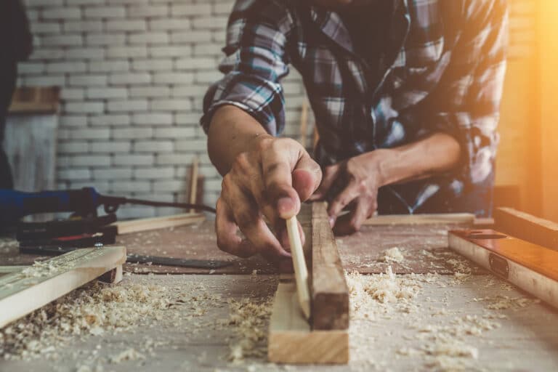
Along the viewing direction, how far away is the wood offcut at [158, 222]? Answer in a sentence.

The camera is separated from the wood offcut at [158, 222] by 1273mm.

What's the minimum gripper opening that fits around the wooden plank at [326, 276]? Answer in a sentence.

A gripper closing on the wooden plank at [326, 276] needs an opening of about 28mm.

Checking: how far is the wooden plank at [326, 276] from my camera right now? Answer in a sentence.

In this image, the depth of the wooden plank at [326, 276] is roughly 559mm.

